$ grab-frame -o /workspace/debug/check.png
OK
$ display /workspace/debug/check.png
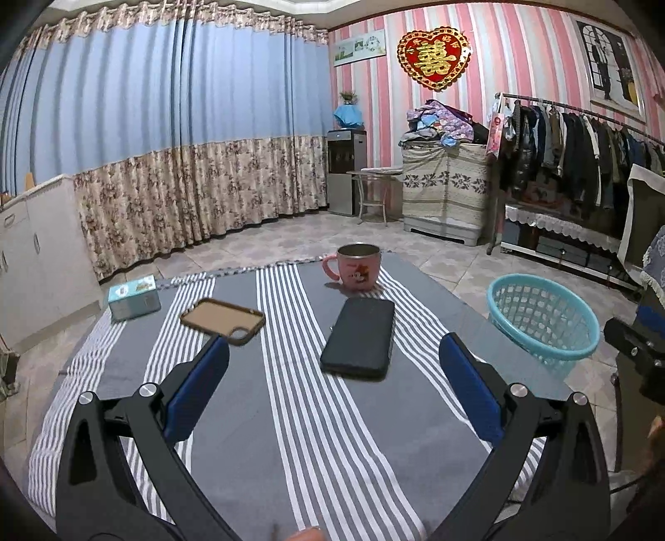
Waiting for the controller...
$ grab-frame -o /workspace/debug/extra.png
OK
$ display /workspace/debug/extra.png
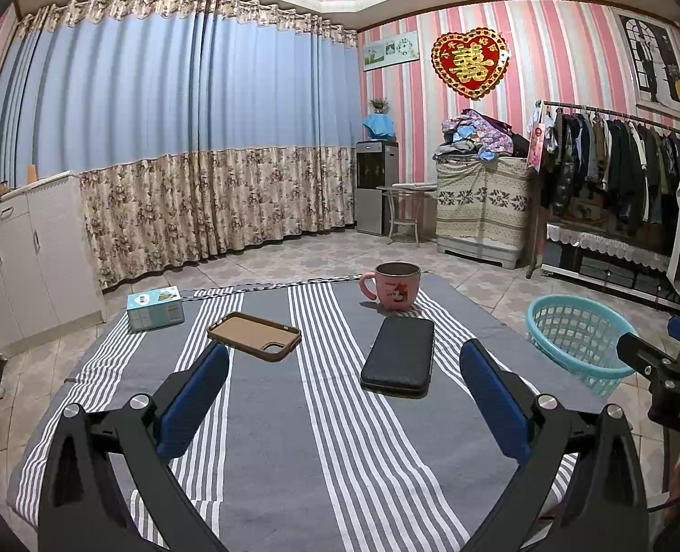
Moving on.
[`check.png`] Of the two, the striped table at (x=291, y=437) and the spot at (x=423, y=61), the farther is the spot at (x=423, y=61).
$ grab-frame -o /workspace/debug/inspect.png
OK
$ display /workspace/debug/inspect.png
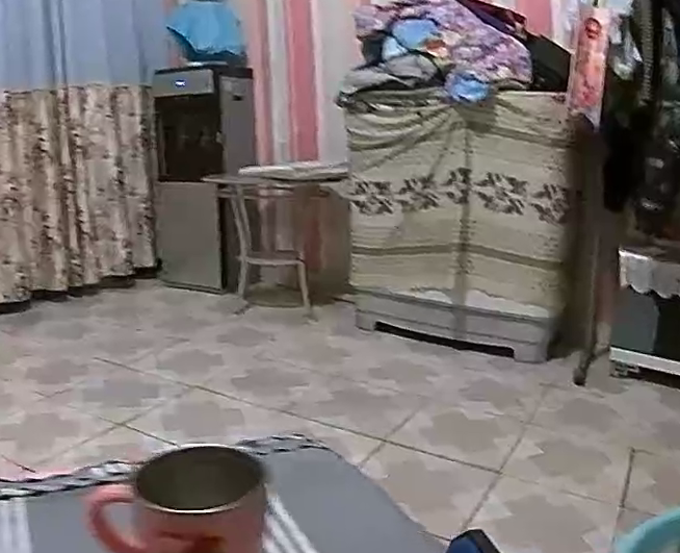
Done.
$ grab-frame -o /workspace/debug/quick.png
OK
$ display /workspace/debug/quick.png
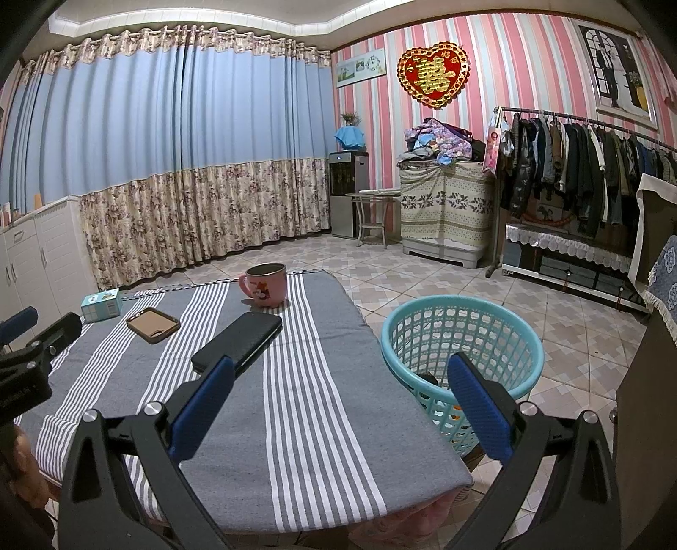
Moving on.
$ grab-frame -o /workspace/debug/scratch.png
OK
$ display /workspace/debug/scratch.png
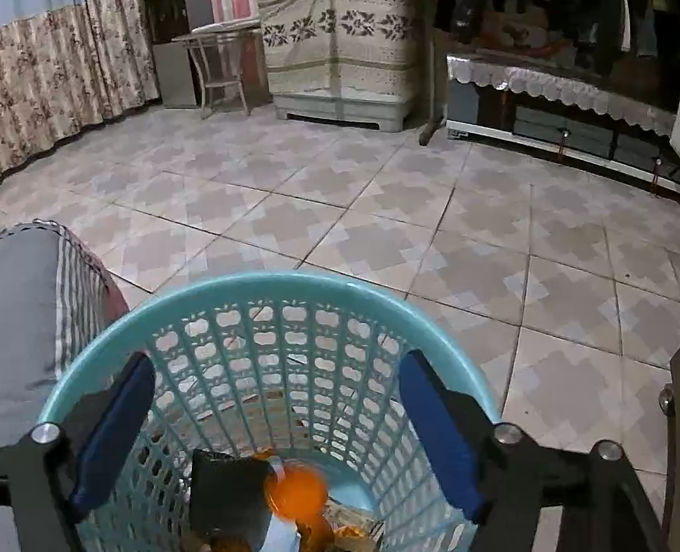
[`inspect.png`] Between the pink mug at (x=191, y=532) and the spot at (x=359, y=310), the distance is 2.1 metres.
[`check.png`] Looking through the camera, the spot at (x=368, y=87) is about 2.5 metres away.
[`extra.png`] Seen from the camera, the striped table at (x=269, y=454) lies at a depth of 0.2 metres.
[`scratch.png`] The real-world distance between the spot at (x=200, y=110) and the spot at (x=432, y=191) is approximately 1.8 metres.
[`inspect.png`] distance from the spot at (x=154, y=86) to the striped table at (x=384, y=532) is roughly 2.8 metres
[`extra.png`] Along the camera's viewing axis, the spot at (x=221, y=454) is 0.2 metres out.
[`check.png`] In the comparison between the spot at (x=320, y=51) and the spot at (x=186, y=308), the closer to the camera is the spot at (x=186, y=308).
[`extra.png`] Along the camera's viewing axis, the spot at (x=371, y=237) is 2.9 metres out.
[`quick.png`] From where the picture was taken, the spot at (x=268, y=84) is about 2.2 metres away.
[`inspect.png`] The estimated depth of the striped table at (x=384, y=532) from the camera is 0.4 metres.
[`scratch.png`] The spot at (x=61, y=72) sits 1.8 metres from the camera.
